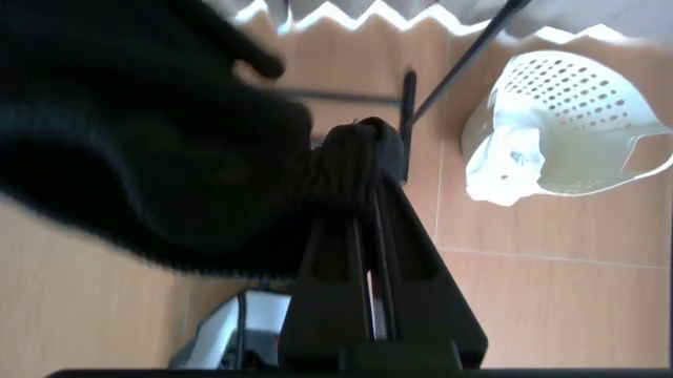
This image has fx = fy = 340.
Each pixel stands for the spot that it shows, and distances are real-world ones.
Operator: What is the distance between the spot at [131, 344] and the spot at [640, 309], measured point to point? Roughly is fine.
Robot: Straight line: 1759 millimeters.
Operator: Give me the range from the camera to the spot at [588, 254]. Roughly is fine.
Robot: 1190 millimeters or so.
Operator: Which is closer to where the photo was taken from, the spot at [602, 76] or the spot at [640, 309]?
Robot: Pretty sure it's the spot at [602, 76].
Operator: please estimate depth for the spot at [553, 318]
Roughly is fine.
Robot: The camera is 1178 millimeters from the spot at [553, 318].
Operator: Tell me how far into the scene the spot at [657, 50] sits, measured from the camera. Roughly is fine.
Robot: Roughly 1222 millimeters from the viewpoint.
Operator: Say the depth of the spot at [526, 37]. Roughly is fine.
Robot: 1229 millimeters, roughly.
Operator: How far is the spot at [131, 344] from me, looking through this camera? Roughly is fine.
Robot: It's 1152 millimeters away.
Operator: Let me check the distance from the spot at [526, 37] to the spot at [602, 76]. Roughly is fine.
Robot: Roughly 391 millimeters in a straight line.
